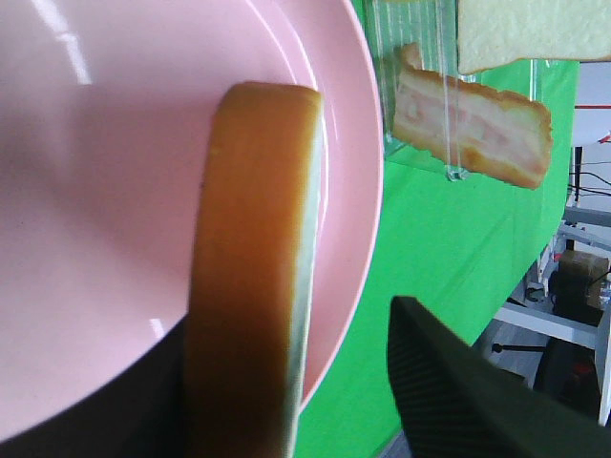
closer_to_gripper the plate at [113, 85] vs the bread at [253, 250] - The bread.
